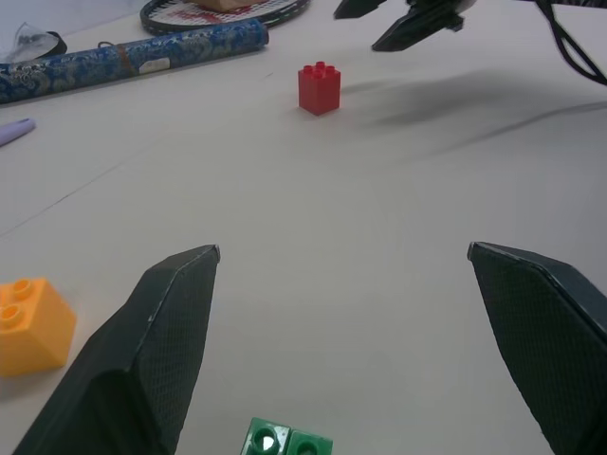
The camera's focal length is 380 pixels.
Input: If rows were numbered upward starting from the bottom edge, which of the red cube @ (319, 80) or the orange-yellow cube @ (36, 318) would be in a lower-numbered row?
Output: The orange-yellow cube.
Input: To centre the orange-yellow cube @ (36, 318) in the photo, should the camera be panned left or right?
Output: Left.
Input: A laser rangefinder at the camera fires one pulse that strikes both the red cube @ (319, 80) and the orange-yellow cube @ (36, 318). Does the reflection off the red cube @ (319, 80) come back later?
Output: Yes.
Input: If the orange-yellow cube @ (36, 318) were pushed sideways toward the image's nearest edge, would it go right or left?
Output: Left.
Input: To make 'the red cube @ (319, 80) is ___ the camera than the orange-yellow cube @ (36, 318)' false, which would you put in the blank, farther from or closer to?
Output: Closer to.
